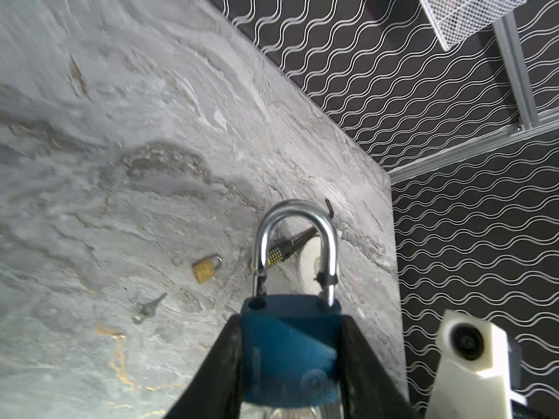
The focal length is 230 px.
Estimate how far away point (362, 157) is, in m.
0.757
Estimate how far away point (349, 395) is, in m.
0.076
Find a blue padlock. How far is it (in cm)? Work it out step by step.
Location: (290, 326)
Endpoints: (243, 303), (339, 303)
Size in pixels = 339 - 243 = 96 px
Actual size ≈ 3.6 cm
Distance = focal length · actual size / size in pixels = 230 · 3.6 / 96 = 8.6 cm
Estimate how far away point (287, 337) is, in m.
0.081
